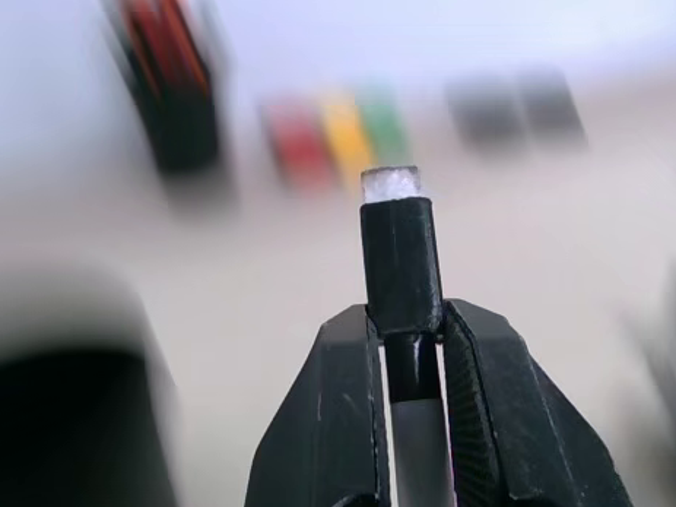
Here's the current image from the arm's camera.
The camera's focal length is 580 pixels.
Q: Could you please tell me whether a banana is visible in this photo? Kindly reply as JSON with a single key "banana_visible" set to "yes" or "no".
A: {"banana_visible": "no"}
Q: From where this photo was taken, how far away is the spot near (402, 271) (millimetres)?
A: About 101 millimetres
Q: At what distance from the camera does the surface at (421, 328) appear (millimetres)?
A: About 97 millimetres
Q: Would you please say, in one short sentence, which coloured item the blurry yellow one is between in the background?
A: The yellow item is between the red one and the green one.
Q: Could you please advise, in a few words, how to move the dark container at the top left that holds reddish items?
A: Keep it upright.
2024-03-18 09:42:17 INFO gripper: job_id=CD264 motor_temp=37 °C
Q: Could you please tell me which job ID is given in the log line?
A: CD264
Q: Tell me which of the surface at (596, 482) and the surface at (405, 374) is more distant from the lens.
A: The surface at (405, 374)
